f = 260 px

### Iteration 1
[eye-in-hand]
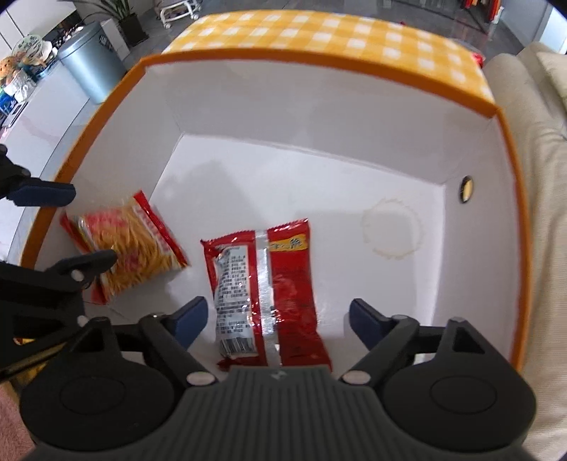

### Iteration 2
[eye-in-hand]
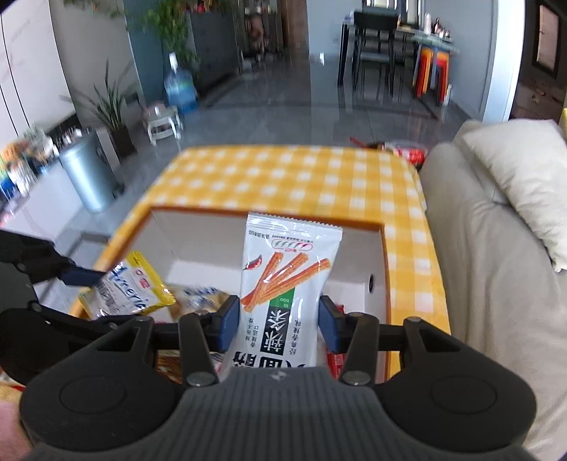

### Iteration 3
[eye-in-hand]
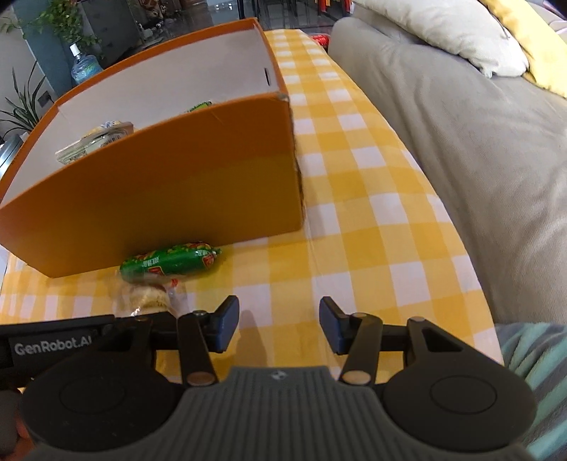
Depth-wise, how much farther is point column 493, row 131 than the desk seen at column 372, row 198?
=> 56 mm
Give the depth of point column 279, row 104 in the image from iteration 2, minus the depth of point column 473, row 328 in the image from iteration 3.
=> 1890 mm
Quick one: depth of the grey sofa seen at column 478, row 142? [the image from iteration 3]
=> 281 mm
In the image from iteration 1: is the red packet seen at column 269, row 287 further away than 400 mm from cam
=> No
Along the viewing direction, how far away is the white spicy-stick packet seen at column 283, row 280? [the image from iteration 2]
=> 144 mm
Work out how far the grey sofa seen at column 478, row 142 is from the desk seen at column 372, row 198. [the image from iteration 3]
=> 244 mm
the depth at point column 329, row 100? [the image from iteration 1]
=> 175 mm
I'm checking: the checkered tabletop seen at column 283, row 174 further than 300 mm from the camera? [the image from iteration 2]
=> Yes
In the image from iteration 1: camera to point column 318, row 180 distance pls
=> 236 mm
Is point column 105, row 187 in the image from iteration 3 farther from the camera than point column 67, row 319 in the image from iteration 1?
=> Yes
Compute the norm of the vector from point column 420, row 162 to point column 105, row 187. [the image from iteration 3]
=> 450 mm
